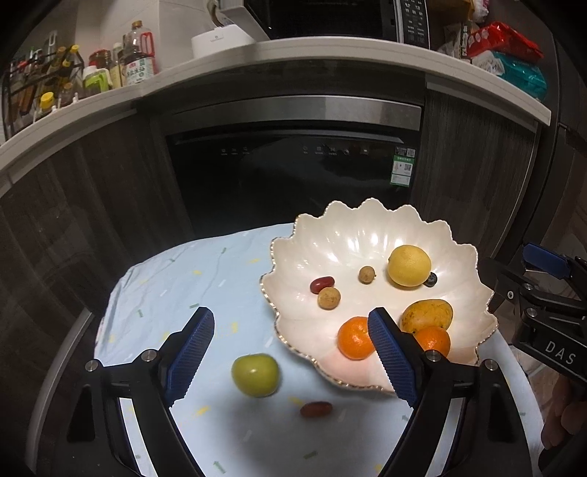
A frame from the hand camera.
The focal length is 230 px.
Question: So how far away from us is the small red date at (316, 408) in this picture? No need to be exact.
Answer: 0.18 meters

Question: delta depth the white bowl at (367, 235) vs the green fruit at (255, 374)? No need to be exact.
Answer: 0.15 meters

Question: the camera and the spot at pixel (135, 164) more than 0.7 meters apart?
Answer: no

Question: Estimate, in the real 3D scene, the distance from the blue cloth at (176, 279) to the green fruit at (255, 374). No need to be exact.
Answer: 0.22 meters

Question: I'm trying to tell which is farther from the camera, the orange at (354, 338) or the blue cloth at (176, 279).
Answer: the blue cloth

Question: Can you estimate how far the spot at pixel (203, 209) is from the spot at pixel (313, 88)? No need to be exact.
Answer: 0.44 meters

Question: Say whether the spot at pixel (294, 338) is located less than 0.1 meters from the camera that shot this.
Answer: no

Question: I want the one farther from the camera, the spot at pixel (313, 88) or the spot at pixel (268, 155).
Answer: the spot at pixel (268, 155)

